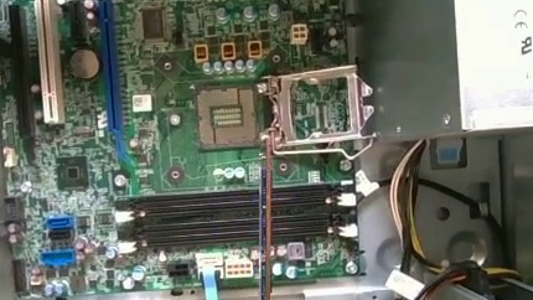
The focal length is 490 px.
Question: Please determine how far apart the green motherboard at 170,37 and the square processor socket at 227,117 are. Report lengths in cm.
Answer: 6.7 centimetres

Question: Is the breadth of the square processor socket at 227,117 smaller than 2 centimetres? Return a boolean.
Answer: false

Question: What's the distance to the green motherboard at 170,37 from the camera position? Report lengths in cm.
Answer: 33.7 centimetres

